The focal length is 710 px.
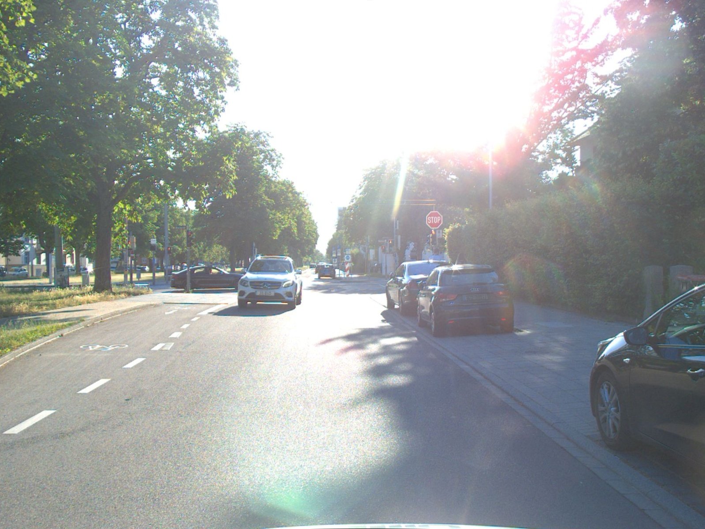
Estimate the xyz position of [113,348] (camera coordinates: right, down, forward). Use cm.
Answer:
(-426, 142, 1280)

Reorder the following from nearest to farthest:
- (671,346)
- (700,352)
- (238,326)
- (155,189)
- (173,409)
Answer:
(700,352) < (671,346) < (173,409) < (238,326) < (155,189)

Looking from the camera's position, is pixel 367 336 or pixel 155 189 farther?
pixel 155 189

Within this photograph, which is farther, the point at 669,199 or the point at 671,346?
the point at 669,199

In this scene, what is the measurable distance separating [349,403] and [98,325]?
1091cm

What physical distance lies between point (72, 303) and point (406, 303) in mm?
10921

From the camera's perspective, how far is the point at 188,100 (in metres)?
25.0

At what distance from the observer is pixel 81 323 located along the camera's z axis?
16.3 meters

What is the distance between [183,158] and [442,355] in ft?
57.2

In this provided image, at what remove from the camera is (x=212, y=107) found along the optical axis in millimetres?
28759

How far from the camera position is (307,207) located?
78.9 meters

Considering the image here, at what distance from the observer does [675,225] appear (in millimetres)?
14252

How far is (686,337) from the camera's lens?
16.7 feet

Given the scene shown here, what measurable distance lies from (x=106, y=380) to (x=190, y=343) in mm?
4132

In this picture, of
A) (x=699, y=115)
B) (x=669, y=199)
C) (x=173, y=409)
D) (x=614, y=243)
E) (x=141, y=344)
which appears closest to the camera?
(x=173, y=409)

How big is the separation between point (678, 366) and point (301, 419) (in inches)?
144

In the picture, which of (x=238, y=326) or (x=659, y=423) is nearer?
(x=659, y=423)

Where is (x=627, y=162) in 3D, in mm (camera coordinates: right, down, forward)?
(7056, -2492, 18118)

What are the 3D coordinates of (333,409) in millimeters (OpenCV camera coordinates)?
(-196, 1448, 7453)

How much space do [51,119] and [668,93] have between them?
626 inches

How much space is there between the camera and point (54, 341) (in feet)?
44.7

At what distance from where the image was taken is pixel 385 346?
13122mm

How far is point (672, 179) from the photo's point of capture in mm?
15049
